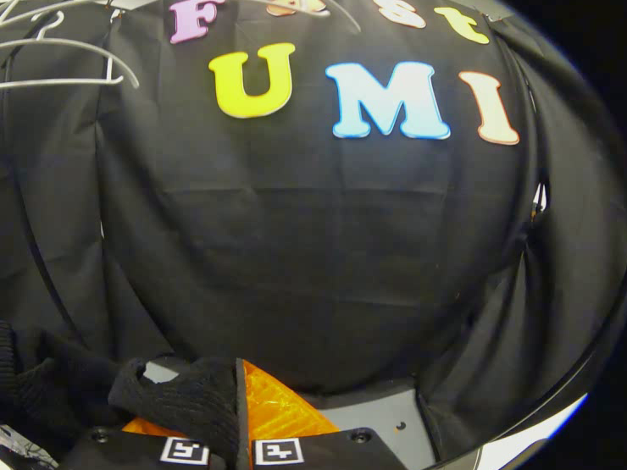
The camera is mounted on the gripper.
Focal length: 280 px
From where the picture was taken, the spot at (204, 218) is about 845 mm away.
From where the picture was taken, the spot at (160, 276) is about 898 mm away.
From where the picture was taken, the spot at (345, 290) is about 830 mm away.
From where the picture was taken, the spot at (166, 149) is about 796 mm away.
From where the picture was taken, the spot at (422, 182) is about 738 mm away.
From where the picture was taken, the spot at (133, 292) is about 893 mm away.
